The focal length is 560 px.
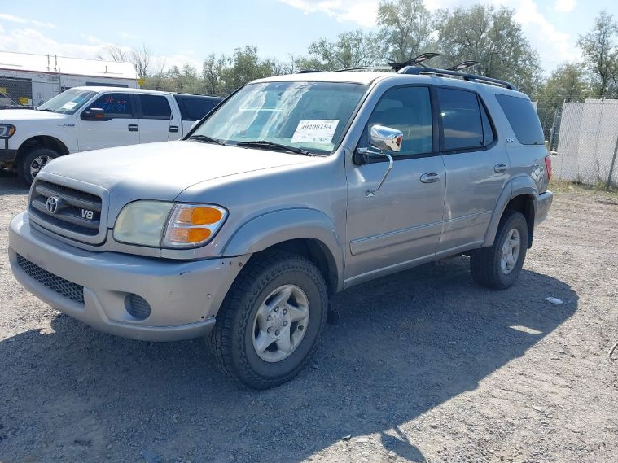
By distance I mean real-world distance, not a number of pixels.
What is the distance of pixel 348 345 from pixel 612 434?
69.1 inches

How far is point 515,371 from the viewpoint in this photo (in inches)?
155

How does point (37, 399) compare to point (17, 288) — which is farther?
point (17, 288)

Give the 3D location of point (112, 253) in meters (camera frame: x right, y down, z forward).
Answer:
(-1.07, 0.12, 3.00)

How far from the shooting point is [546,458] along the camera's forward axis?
298 centimetres

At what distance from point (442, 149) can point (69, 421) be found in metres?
3.35

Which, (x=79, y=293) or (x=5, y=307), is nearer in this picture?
(x=79, y=293)

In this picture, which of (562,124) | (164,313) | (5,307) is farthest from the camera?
(562,124)

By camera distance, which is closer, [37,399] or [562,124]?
[37,399]

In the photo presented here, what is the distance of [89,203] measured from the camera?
10.2 ft

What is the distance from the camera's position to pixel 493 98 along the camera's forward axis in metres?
5.42

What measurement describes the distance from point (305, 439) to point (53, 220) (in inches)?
78.3

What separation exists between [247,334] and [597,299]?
162 inches

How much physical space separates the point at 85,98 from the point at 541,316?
353 inches

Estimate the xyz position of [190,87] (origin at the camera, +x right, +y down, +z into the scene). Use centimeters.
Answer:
(-1081, -1310, 5029)

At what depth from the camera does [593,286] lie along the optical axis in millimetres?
6098

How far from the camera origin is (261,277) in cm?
318

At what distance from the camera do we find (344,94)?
410 cm

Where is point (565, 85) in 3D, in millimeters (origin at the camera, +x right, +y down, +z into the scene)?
(21483, -12214, 47112)

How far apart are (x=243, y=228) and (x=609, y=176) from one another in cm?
1367

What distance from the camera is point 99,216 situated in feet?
9.99

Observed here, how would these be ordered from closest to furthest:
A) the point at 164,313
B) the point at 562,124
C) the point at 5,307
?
1. the point at 164,313
2. the point at 5,307
3. the point at 562,124

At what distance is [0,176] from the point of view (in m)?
10.8
